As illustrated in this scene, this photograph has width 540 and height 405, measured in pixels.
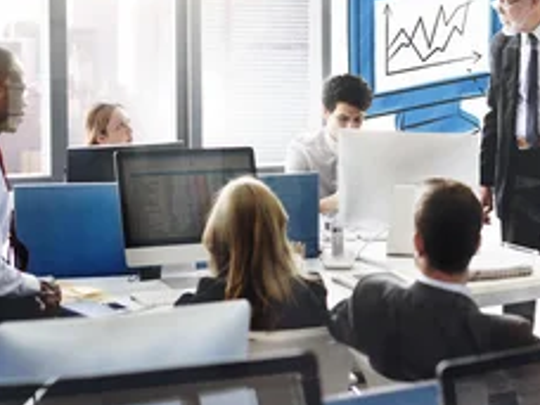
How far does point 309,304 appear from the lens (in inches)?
120

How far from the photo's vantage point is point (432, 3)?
6.27 meters

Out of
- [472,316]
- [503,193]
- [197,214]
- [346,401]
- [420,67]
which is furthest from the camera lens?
[420,67]

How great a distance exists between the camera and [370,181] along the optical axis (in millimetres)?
4546

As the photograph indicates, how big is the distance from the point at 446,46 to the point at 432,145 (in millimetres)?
1800

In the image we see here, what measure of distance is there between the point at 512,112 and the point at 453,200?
2.30 meters

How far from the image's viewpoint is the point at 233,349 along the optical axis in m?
2.22

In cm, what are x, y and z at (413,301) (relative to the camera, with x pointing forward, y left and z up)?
(286, -31, -21)

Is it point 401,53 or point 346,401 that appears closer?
point 346,401

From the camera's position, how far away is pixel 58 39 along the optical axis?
6771 mm

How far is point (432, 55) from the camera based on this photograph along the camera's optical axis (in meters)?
6.30

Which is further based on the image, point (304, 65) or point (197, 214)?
point (304, 65)

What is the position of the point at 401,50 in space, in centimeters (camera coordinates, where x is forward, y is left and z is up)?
(650, -64, 74)

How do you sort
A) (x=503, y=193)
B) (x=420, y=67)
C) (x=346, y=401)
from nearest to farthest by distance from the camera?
(x=346, y=401) → (x=503, y=193) → (x=420, y=67)

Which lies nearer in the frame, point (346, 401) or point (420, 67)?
point (346, 401)

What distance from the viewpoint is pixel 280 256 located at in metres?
3.24

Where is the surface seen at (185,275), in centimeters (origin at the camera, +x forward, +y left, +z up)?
(439, 27, -24)

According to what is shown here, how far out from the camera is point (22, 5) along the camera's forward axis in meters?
6.71

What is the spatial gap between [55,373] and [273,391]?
0.29 m

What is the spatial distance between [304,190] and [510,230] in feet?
2.94

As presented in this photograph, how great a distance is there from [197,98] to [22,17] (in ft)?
3.32

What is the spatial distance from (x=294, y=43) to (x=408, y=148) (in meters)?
2.98

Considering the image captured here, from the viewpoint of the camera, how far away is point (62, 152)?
678 cm
